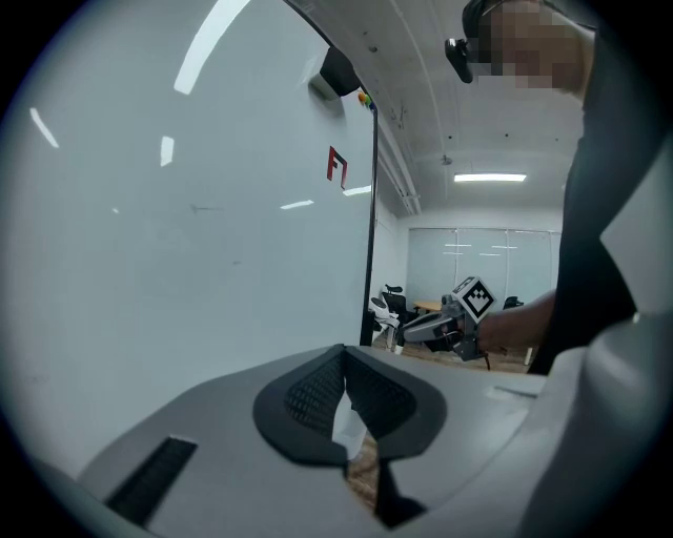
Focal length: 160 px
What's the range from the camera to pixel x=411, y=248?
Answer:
334.8 centimeters
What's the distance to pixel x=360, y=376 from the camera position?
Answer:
8.4 centimeters
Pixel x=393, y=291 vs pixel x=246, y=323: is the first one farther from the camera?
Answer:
yes
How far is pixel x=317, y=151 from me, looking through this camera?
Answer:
18.3 centimeters
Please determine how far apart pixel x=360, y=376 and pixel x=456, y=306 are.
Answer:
28.7 centimeters
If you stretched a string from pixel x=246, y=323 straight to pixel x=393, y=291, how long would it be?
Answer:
289.8 centimeters
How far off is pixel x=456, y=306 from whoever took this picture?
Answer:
26.7 centimeters
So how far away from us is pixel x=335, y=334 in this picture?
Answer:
25.2 centimeters
